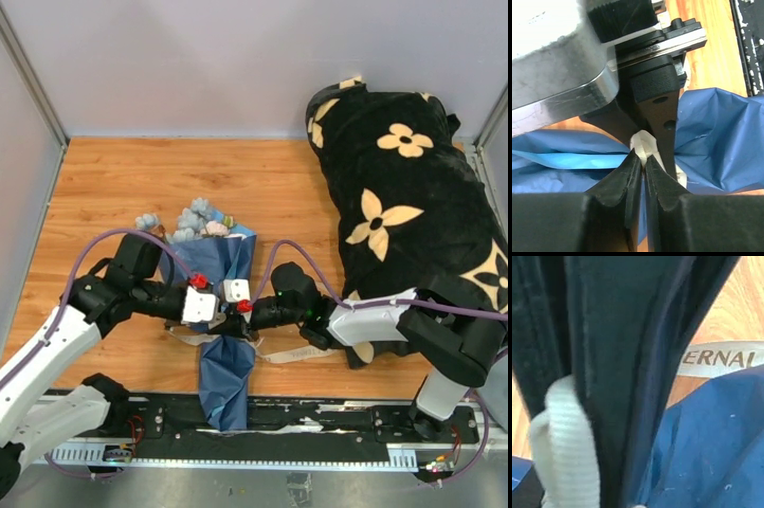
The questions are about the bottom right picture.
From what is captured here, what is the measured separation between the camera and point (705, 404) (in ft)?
0.669

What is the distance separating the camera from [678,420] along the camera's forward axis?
0.203 metres

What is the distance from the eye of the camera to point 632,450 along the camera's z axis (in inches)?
2.70

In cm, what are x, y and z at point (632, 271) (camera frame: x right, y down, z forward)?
(-0.1, -1.1, 5.1)

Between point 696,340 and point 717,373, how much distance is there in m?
0.025

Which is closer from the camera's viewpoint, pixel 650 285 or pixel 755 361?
pixel 650 285

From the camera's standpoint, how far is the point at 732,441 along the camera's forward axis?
189mm

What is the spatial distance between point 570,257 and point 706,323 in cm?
26.5

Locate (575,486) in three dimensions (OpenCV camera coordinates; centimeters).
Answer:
(-0.9, 1.4, 6.8)

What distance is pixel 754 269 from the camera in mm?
340

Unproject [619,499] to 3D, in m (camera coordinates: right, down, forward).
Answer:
(-0.003, 0.018, 0.076)

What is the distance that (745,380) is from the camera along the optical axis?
0.673 feet

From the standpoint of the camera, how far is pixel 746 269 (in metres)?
0.339

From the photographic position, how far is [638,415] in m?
0.064

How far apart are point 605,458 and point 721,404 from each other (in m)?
0.137

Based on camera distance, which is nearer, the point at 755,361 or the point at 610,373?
the point at 610,373

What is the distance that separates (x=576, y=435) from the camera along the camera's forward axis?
6.3 cm

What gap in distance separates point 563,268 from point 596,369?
12mm

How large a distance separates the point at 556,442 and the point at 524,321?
0.016m
